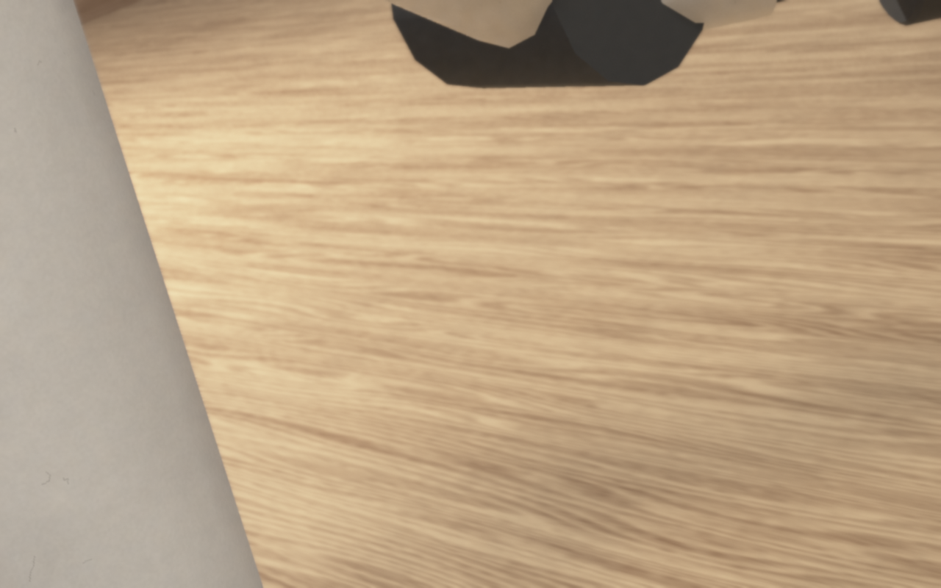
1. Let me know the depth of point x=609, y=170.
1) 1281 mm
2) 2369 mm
1) 1281 mm
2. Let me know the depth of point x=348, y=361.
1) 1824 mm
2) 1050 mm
2) 1050 mm
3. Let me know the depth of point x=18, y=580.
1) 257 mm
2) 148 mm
1) 257 mm
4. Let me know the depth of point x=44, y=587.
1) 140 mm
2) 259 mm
2) 259 mm
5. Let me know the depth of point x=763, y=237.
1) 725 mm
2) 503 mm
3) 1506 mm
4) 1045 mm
4) 1045 mm
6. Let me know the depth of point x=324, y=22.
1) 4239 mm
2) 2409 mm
2) 2409 mm
